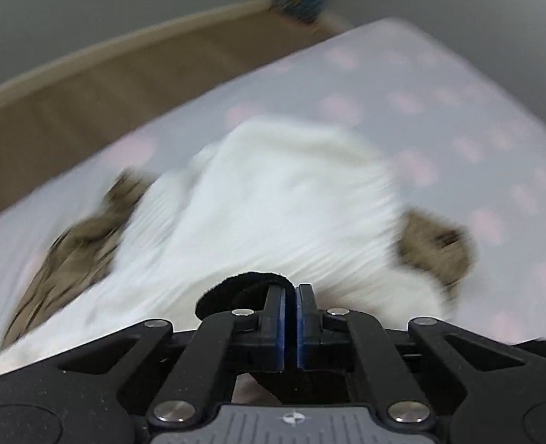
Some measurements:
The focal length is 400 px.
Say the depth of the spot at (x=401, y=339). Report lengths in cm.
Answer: 9 cm
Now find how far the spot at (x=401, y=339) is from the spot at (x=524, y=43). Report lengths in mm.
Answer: 1857 mm
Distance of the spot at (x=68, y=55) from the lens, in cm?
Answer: 110 cm
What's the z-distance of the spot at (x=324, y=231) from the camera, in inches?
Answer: 13 in
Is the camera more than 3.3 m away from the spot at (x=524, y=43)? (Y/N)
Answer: N
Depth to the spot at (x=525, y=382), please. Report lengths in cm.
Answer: 6 cm
